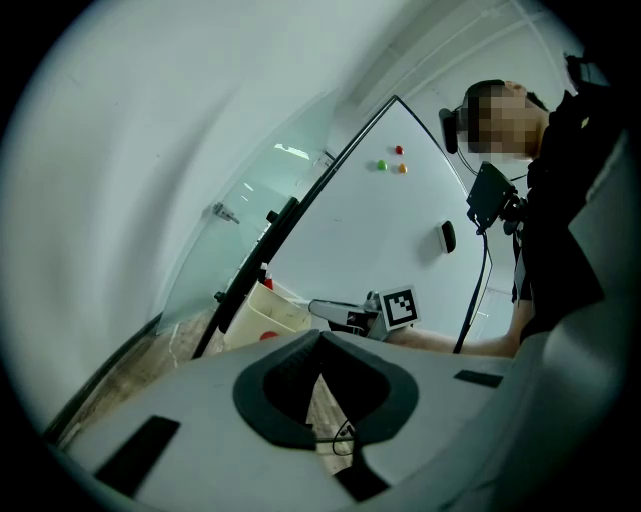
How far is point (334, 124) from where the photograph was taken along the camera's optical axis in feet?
4.673

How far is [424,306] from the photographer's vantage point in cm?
46.5

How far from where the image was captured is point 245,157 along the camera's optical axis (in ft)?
2.546

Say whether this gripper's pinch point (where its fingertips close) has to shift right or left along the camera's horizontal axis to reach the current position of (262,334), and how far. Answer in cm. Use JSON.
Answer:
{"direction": "left", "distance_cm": 9.7}

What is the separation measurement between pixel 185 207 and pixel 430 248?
1014mm

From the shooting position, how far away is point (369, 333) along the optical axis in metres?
0.237

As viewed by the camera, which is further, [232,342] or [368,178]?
[368,178]

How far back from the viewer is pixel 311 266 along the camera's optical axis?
1.108 feet

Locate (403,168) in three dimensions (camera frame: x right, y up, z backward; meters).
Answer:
(0.248, 0.259, -0.382)

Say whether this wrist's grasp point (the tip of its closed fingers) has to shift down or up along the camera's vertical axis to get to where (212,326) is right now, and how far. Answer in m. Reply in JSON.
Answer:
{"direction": "down", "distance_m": 0.109}

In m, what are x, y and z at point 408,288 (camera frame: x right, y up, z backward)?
(0.147, -0.056, -0.228)

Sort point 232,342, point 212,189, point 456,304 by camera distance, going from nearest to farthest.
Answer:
point 232,342 < point 456,304 < point 212,189

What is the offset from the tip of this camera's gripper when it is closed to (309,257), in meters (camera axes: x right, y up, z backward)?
(-0.030, 0.048, -0.225)

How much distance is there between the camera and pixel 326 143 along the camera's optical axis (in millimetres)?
1460

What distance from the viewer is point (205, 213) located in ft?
2.535

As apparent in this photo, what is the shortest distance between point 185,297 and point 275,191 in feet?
3.749

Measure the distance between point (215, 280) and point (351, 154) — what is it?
1337 mm

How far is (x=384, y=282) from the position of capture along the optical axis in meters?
0.399

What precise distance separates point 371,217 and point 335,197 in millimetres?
106

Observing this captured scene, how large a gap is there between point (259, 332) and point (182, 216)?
0.732m

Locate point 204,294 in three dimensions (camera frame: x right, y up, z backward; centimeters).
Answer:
(-101.7, -34.9, -113.5)

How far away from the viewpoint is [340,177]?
33.4cm

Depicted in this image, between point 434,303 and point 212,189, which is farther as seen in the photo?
point 212,189

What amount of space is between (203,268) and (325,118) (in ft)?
5.673

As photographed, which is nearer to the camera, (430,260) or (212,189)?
(430,260)

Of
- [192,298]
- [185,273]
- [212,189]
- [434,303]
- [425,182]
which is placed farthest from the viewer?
[192,298]

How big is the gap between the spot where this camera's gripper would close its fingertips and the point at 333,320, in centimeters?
16.1
